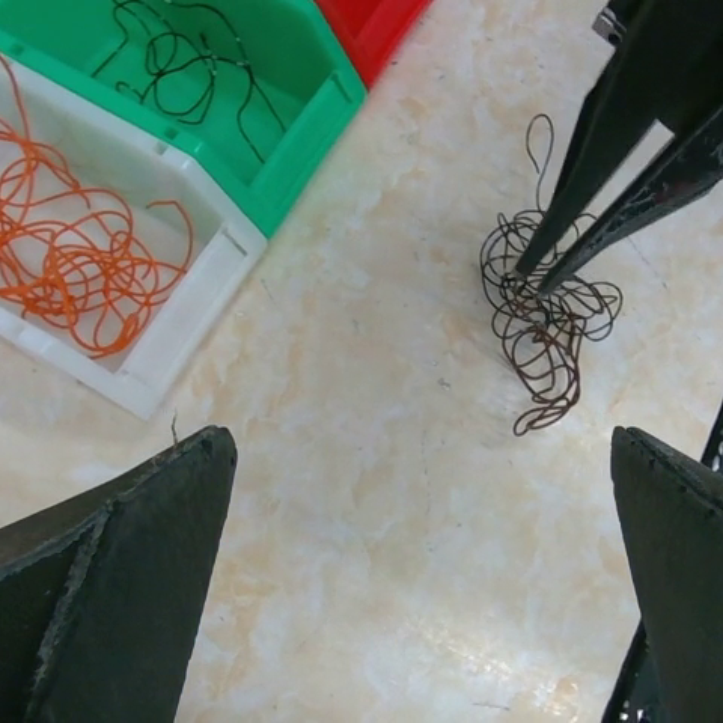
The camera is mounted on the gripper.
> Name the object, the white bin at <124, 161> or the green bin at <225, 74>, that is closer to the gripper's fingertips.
The white bin
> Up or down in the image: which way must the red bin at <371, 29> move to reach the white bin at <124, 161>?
Down
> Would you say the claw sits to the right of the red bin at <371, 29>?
Yes
